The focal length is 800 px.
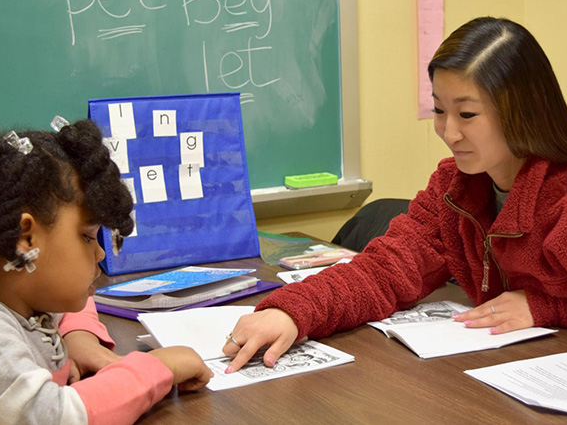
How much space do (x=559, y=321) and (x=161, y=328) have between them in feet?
2.28

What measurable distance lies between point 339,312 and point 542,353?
34 cm

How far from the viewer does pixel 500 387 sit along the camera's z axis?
3.68ft

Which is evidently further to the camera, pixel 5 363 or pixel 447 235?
pixel 447 235

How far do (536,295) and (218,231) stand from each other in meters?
0.90

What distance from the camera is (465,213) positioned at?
1515 millimetres

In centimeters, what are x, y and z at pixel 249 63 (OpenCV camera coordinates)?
(-10, -46, 246)

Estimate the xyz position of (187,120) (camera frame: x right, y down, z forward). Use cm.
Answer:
(-24, -23, 204)

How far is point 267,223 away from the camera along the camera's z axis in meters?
2.61

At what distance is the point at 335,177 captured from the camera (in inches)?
102

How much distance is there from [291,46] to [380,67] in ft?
1.13

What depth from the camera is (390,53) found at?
269cm

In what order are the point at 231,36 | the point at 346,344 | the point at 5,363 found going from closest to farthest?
the point at 5,363 → the point at 346,344 → the point at 231,36

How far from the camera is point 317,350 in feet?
4.38

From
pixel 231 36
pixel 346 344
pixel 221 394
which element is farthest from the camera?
pixel 231 36

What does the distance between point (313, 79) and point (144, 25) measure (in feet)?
1.88

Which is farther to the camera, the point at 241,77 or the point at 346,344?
the point at 241,77

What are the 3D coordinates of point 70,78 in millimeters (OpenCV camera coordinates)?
(-590, -371, 2236)

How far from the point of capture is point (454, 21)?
9.20 ft

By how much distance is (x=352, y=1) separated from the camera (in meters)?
2.58

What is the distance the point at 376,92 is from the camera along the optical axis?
2.70m

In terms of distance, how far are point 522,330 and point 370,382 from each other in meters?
0.34

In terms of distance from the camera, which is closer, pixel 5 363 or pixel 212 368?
pixel 5 363
